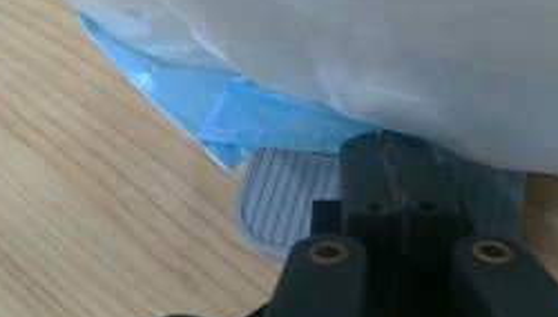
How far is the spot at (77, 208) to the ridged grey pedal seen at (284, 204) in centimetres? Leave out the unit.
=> 7.2
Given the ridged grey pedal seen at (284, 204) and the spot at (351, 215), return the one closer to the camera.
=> spot at (351, 215)
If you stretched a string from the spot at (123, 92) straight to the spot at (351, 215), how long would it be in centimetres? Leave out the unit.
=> 12.6
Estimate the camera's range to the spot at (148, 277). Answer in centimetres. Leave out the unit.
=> 13.2
